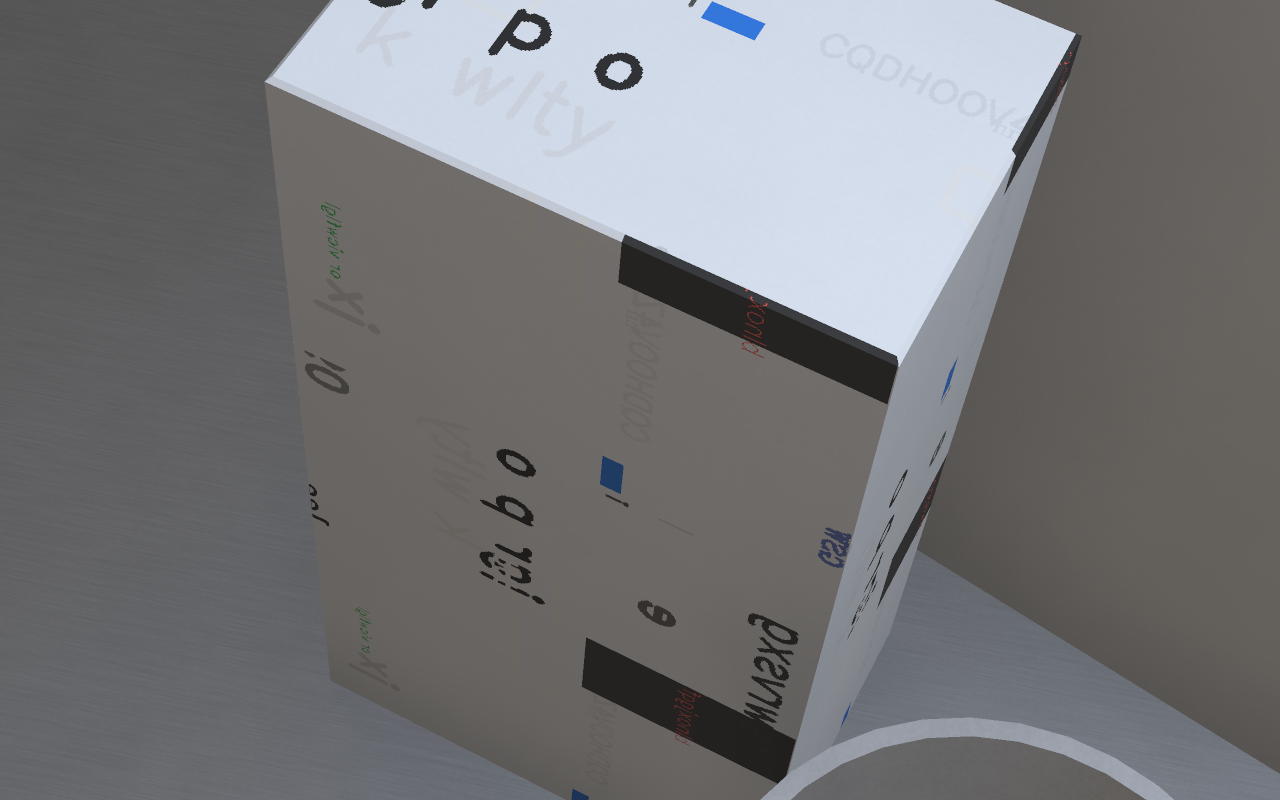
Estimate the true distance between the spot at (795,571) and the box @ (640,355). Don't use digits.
Forty-six millimetres
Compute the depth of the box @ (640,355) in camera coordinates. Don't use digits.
Three hundred twenty-two millimetres
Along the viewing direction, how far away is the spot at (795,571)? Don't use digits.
Three hundred forty-six millimetres
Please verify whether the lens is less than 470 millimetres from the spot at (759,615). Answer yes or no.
Yes
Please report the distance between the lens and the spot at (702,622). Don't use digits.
Three hundred seventy-two millimetres
